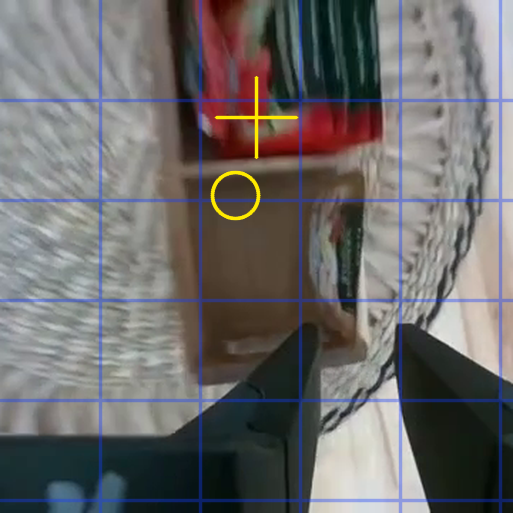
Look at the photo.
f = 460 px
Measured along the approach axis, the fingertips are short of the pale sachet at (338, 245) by 0.079 m.
